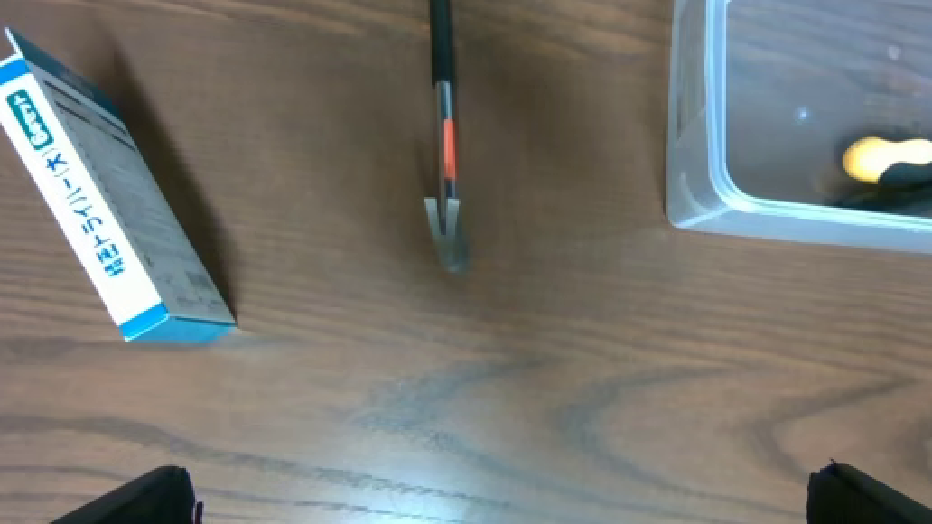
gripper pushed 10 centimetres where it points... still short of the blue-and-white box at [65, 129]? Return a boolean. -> true
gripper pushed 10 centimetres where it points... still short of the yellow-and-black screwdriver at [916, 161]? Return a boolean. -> true
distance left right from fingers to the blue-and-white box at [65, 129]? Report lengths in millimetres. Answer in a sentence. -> The arm's lateral step to align the jaws with the blue-and-white box at [65, 129] is 197 millimetres left.
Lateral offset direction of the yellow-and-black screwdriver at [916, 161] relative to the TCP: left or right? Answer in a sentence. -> Relative to the gripper, the yellow-and-black screwdriver at [916, 161] is on the right.
